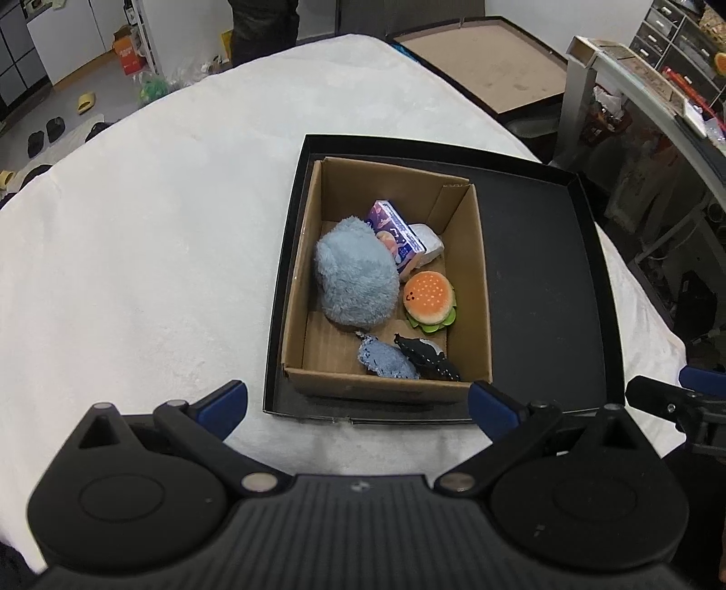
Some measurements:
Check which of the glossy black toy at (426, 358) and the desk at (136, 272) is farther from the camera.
desk
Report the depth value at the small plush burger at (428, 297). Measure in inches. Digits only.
12.2
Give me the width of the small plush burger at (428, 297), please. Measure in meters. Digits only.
0.050
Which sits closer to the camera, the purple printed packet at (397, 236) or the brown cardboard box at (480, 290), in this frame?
brown cardboard box
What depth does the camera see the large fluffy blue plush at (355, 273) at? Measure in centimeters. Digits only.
26.9
